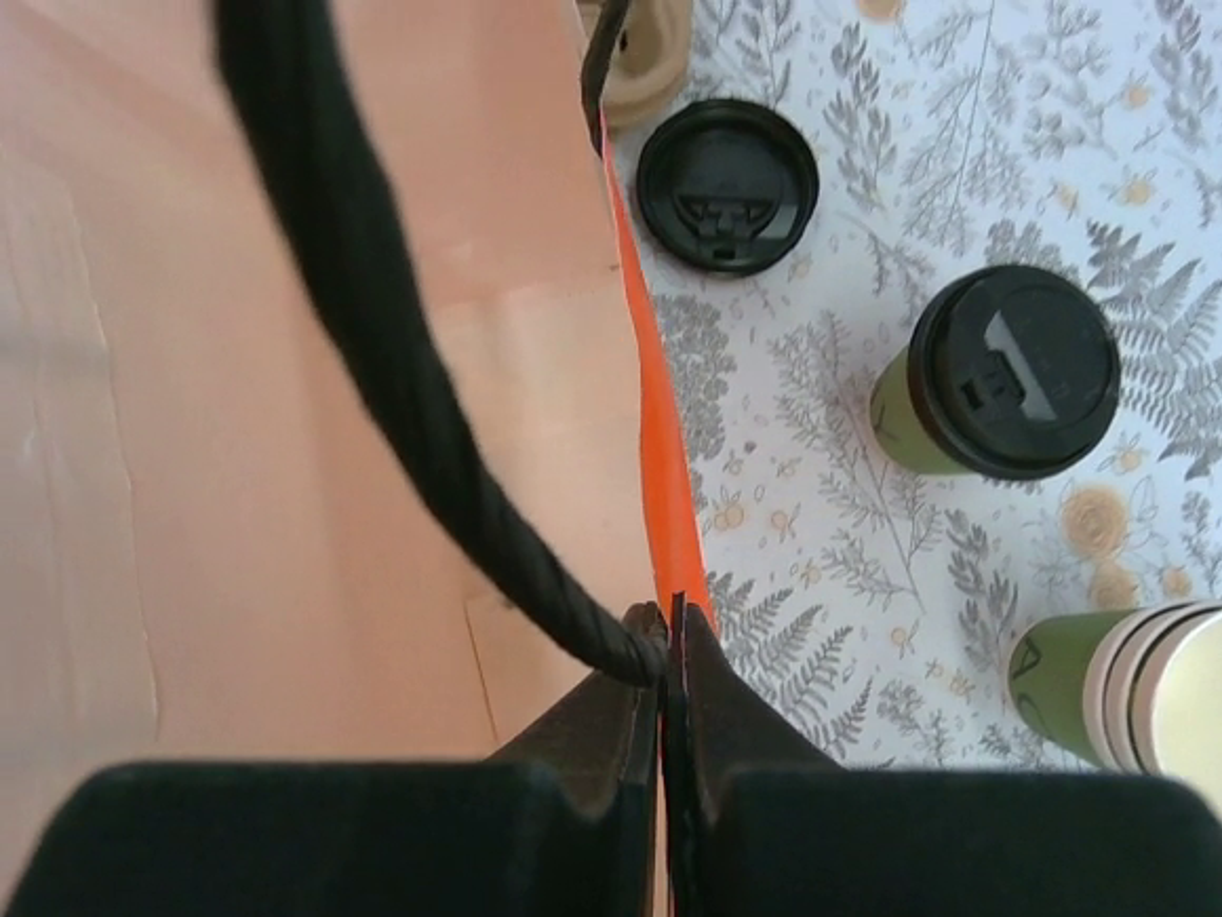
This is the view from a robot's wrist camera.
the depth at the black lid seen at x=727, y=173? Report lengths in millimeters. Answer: The camera is 431mm from the black lid seen at x=727, y=173.
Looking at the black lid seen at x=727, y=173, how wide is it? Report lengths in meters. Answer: 0.091m or so.
